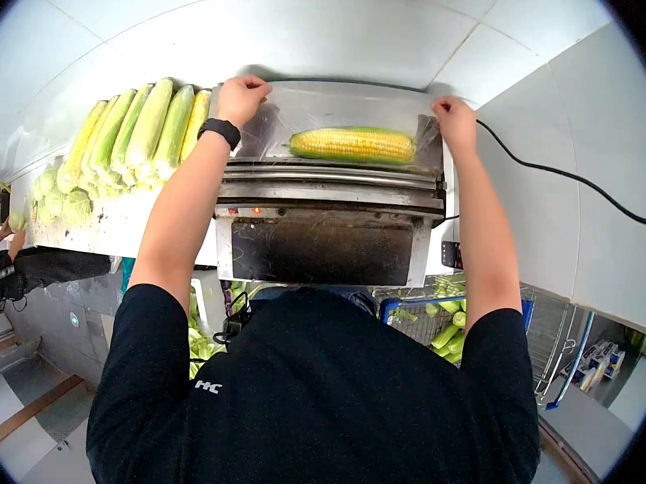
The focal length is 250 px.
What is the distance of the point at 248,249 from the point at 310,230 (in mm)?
137

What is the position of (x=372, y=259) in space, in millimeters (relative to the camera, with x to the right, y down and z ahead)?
(106, 37, 522)

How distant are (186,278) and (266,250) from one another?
24.2 centimetres

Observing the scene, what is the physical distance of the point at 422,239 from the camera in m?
0.52

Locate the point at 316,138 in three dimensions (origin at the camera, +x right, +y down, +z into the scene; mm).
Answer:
(-10, -177, 396)

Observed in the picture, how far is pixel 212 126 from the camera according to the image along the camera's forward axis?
315 mm

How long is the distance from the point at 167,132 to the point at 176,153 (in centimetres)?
4.9

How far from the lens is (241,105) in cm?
32.6

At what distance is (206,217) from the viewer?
1.021ft

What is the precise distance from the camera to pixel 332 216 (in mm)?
507

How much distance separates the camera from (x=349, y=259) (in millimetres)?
520

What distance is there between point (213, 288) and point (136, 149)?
1063 mm

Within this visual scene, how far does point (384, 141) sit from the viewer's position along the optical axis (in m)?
0.39

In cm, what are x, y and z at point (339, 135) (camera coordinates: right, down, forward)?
(3.0, -18.0, 39.0)

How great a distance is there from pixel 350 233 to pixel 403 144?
8.39 inches

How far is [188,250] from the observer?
10.81 inches

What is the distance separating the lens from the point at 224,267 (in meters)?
0.52

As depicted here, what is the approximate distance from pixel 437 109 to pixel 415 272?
1.156 ft
